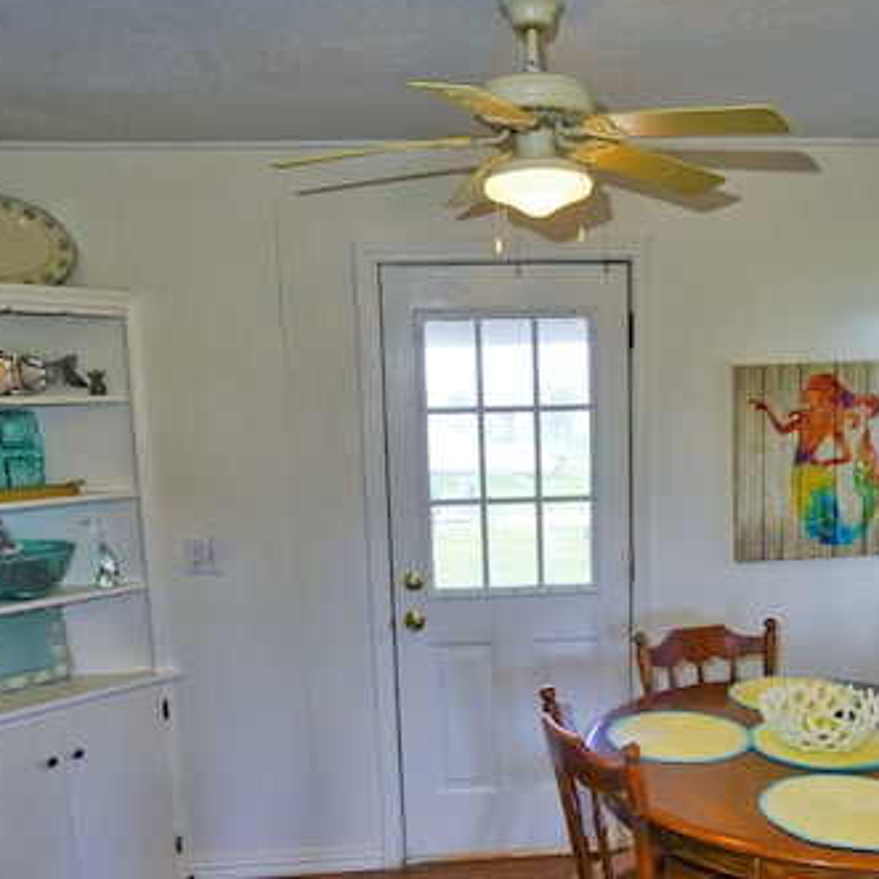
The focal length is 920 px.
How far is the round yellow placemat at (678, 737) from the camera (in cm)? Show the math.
Edges: (606, 737), (748, 737)
Real span ≈ 34.5 cm
Span in the image = 748 - 606 = 142 px
Distance = focal length × real span / span in the image = 920 × 34.5 / 142 = 223.5 cm
